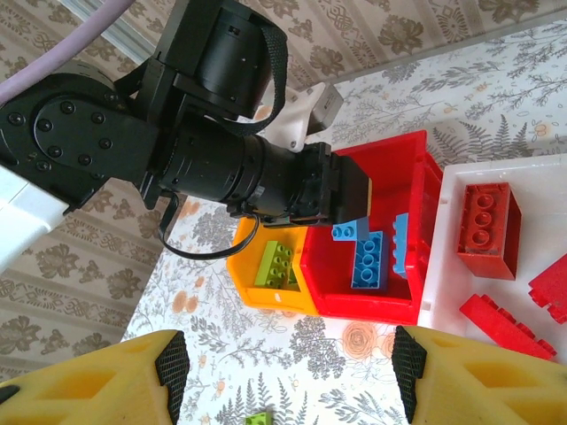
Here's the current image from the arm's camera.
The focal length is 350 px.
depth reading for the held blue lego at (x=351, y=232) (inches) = 13.0
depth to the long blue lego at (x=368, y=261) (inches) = 14.6
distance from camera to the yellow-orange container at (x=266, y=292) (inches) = 16.5
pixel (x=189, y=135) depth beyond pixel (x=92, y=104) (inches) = 1.6
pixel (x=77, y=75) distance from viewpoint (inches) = 6.5
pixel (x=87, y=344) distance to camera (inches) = 27.3
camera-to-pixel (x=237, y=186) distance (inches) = 9.4
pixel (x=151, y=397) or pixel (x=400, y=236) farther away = pixel (x=400, y=236)
